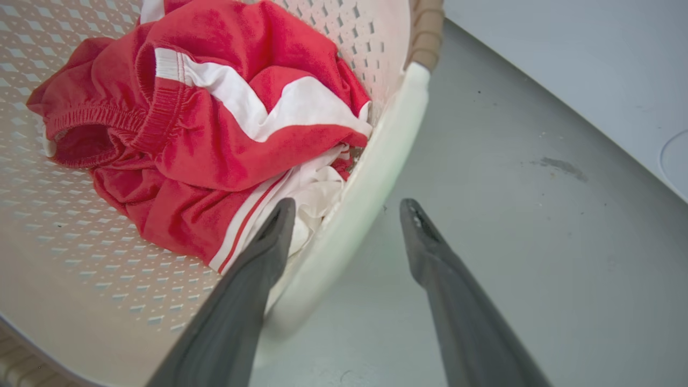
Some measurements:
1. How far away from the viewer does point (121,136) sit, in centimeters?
20.4 centimeters
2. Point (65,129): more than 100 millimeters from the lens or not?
Yep
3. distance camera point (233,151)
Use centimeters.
20.4 centimeters
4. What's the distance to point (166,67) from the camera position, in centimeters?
19.4 centimeters
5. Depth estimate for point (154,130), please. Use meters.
0.200 meters
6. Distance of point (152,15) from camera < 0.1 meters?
Nope
